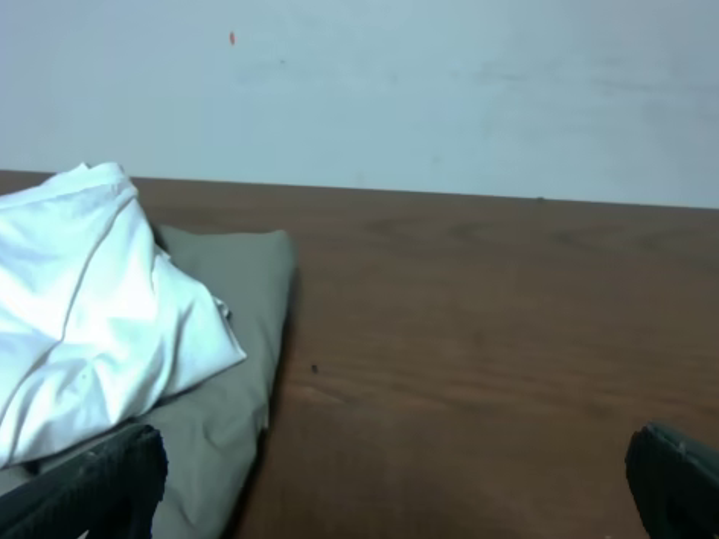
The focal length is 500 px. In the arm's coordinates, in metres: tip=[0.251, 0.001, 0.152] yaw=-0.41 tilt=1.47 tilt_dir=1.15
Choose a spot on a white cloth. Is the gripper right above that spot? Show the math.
White cloth: pixel (66, 328)
Spot straight below the gripper: below the picture
Error right in the picture: about -0.164 m
Error up in the picture: about 0.135 m
Picture right, in the arm's axes = (cos(yaw), sin(yaw)) = (cos(-0.41), sin(-0.41)) = (0.917, -0.399)
Picture up, in the arm's axes = (-sin(yaw), cos(yaw)) = (0.399, 0.917)
Move = error right * picture right + error up * picture up = -0.164 * (0.917, -0.399) + 0.135 * (0.399, 0.917) = (-0.097, 0.189) m
Target = tip + move = (0.251, 0.001) + (-0.097, 0.189) = (0.154, 0.190) m
Distance to move = sqrt((-0.097)^2 + 0.189^2) = 0.212 m
Lined up (within 0.02 m)? 0.212 >= 0.02, so no
